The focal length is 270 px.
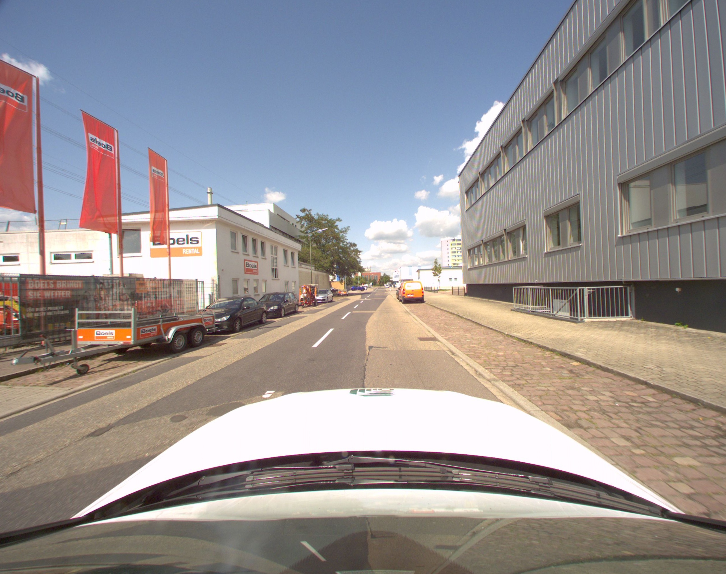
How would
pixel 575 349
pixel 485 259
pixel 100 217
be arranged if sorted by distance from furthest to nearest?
pixel 485 259 → pixel 100 217 → pixel 575 349

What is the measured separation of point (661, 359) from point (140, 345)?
10488 millimetres

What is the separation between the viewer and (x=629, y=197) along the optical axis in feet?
26.3

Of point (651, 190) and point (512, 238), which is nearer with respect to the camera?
point (651, 190)

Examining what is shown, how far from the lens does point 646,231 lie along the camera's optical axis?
7.24 meters

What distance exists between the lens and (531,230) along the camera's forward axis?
1297 cm

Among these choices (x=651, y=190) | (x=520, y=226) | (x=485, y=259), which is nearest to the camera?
(x=651, y=190)

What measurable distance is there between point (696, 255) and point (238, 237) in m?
21.0

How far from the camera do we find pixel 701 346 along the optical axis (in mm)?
5223

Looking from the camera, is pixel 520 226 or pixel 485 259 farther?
pixel 485 259

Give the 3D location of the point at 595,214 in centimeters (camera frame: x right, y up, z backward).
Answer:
(751, 232, -898)

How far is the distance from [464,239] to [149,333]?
22653 millimetres

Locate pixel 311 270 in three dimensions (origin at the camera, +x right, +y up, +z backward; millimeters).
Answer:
(-7286, 1951, -35197)

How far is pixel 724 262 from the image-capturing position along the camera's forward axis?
18.4ft

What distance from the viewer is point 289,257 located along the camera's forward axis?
89.7ft

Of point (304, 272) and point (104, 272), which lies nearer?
point (104, 272)

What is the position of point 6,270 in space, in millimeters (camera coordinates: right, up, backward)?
(-21298, 872, -16015)

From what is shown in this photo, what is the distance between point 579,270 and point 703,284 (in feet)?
12.0

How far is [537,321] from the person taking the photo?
30.0 ft

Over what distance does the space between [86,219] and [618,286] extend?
18.0 m

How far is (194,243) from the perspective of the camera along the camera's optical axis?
51.5 feet

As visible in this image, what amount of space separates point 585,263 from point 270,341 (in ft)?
36.2

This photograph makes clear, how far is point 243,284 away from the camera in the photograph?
60.7 feet
